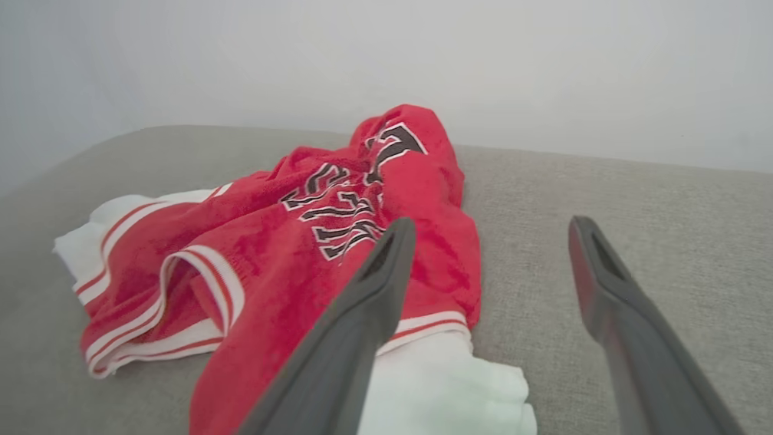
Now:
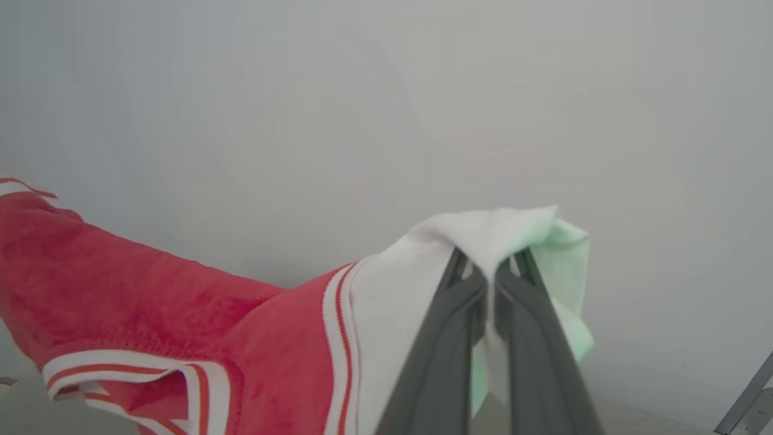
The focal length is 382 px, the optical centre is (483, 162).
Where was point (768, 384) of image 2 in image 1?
out of view
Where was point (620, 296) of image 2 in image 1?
[671, 52]
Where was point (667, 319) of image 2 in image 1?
[730, 72]
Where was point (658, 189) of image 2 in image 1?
out of view
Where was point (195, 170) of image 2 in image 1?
[153, 10]
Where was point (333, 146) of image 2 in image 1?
out of view
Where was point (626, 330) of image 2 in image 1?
[679, 102]
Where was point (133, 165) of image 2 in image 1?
[86, 28]
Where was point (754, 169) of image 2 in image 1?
out of view
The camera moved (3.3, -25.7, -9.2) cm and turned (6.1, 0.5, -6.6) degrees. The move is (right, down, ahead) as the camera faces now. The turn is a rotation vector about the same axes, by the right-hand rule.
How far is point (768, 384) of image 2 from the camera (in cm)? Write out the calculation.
Match in image 1: out of view, so can't triangulate
Depth by eye ~ 62.8 cm
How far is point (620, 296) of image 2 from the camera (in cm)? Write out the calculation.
Match in image 1: (671, 52)
Lens distortion: small
Corrected for the turn = (671, 52) rotated by (-6.1, -0.5, 6.6) degrees = (672, 117)
Shift in y = 117 - 296 = -179 px
Pixels from centre = 117 - 162 = -45 px
Depth = (focal length * move down - pixels from centre * move ahead) / shift = (382 * (-25.7) - (-45) * (-9.2)) / (-179) = (-9817.4 - 414) / (-179) = -10231.4 / (-179) = 57.2 cm
